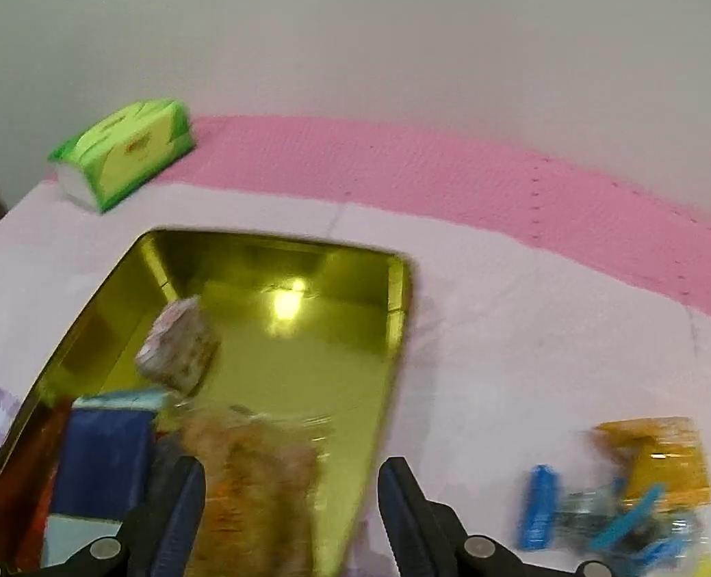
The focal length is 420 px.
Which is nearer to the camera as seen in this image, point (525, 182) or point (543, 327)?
point (543, 327)

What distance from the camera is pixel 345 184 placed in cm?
35.4

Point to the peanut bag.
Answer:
[259, 496]

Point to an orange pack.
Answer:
[655,461]

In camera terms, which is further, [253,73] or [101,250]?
[253,73]

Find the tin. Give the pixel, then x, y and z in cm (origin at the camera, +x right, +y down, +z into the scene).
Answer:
(265, 263), at (-5.4, -1.6, 25.2)

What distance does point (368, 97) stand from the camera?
406 mm

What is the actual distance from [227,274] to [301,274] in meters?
0.05

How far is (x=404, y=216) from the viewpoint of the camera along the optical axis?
0.32 metres

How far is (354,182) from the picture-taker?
356 mm

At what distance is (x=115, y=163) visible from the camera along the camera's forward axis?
1.124ft

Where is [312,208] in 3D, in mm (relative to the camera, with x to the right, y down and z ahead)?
(-33, -64, 332)

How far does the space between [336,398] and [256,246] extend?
0.327ft

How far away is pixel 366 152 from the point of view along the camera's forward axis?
392 millimetres

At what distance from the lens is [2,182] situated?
2.296ft

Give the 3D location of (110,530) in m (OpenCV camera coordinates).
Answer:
(-0.105, 0.103, 0.138)

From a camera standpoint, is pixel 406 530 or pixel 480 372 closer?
pixel 406 530

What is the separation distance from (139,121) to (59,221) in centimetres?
13.0

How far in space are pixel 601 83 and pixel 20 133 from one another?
2.905 feet

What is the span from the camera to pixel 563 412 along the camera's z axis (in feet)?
0.69
